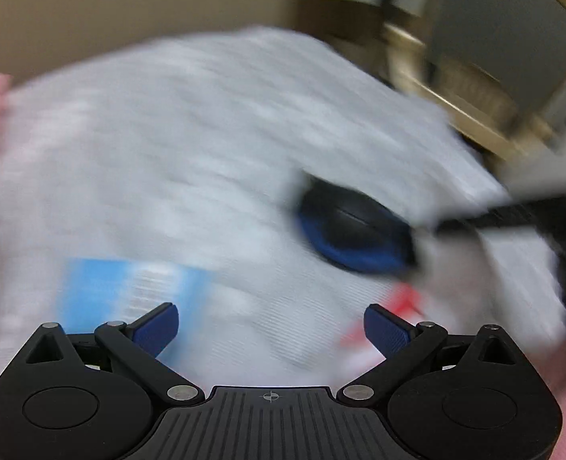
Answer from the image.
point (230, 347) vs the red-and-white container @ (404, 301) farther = the red-and-white container @ (404, 301)
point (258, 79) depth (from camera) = 17.9 inches
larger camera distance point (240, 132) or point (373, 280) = point (240, 132)
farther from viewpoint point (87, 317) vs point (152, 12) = point (152, 12)
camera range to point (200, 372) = 7.6 inches
